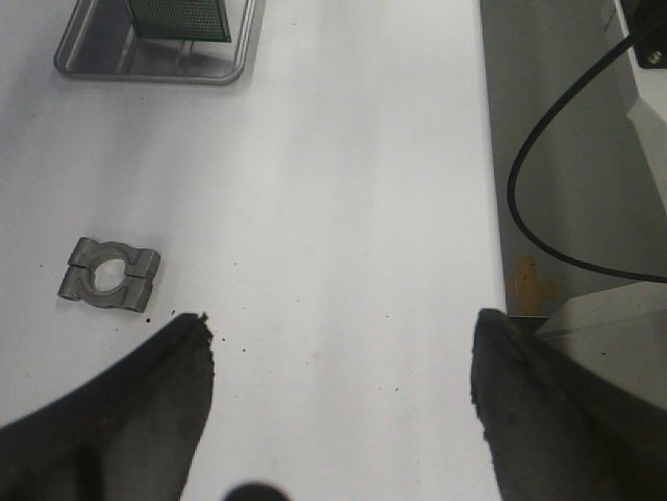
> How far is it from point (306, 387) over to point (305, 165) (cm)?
14.9 centimeters.
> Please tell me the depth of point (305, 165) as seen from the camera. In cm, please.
35.5 centimeters.
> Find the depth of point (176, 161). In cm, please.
36.1 centimeters.
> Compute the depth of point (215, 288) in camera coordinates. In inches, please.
12.5 inches.
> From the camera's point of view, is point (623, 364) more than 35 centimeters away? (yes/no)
Yes.
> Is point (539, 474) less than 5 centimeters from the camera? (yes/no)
No.
